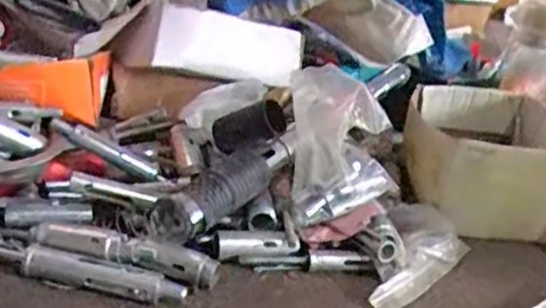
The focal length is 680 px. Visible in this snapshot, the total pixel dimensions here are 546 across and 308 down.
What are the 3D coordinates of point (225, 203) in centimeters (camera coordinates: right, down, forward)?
(-3.9, 4.1, 55.4)

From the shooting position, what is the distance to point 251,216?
1.933ft

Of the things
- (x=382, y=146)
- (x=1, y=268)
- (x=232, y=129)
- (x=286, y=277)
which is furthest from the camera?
(x=382, y=146)

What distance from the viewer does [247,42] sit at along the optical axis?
2.351ft

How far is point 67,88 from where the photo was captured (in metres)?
0.59

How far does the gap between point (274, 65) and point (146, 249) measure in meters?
0.31

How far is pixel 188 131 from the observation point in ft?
2.03

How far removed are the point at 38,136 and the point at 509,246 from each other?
44.2cm

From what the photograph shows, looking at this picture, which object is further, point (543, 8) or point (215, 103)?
point (543, 8)

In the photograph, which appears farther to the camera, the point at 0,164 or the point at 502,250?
the point at 502,250

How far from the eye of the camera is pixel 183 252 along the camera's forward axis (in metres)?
0.52

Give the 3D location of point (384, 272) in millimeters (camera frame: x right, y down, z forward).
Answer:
(93, 99, 571)

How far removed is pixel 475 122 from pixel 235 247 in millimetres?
348

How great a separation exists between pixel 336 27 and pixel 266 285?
326 mm

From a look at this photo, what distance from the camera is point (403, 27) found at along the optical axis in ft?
2.38

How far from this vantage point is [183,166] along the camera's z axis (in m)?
0.60

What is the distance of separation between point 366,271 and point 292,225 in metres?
0.07

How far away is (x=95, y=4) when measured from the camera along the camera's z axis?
59.1 cm

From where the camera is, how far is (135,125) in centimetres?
64.9

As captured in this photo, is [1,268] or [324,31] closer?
[1,268]

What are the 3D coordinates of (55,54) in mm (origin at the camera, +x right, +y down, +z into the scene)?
(-191, -87, 592)

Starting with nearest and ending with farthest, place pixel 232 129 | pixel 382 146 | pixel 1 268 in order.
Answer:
1. pixel 1 268
2. pixel 232 129
3. pixel 382 146

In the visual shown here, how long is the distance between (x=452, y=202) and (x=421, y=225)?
44 millimetres
